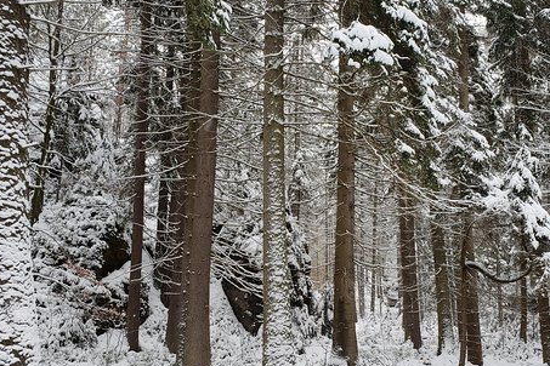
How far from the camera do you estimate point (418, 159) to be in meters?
9.19

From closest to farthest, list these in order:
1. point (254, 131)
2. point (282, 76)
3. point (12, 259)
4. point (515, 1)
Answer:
point (12, 259) → point (282, 76) → point (254, 131) → point (515, 1)

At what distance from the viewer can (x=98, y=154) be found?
1633 centimetres

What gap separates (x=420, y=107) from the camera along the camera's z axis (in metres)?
9.47

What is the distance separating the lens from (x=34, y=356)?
4508mm

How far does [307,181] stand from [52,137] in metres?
10.1

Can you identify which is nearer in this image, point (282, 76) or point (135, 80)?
point (282, 76)

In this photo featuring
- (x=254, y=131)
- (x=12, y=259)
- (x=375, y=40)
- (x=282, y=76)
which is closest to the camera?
(x=12, y=259)

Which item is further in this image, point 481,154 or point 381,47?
point 481,154

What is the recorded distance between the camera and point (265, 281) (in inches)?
331

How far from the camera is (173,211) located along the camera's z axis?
16.0 m

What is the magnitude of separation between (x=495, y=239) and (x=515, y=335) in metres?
8.35

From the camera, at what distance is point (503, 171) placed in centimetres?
1494

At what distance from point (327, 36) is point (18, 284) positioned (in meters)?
8.20

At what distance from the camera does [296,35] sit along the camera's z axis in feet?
43.3

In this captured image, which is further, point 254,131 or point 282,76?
point 254,131

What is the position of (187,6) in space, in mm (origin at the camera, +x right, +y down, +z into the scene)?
(-1365, -2777, 7593)

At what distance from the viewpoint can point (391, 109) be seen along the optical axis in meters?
9.04

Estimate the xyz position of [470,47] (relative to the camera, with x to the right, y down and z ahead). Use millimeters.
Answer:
(6429, -4444, 15429)

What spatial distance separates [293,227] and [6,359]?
12.8m

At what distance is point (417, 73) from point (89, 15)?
25.2 ft

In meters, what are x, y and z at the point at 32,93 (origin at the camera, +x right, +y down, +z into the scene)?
(-5.19, -1.91, 10.49)

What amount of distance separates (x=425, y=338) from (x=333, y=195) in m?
10.9
